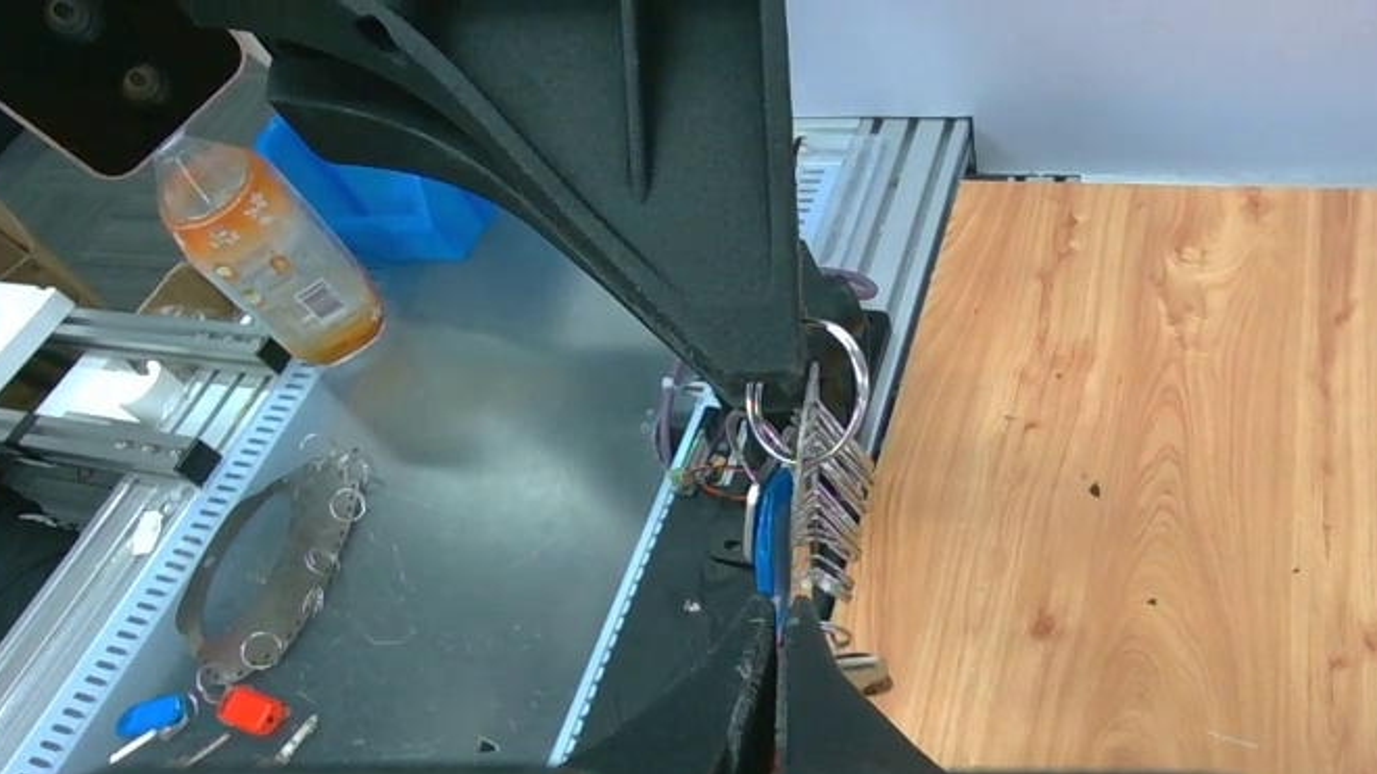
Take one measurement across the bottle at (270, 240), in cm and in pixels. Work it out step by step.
Real span: about 8.5 cm
Edges: (222, 290), (307, 204)
Apparent span = sqrt((307 - 222)^2 + (290 - 204)^2) = 121 px
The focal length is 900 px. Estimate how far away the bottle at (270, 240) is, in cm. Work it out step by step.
Distance = focal length * real span / apparent span = 900 * 8.5 / 121 = 63.2 cm
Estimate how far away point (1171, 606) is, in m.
0.469
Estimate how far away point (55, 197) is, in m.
2.779
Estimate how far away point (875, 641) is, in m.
0.495
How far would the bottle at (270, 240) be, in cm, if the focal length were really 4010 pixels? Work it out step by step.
Distance = focal length * real span / apparent span = 4010 * 8.5 / 121 = 281.7 cm
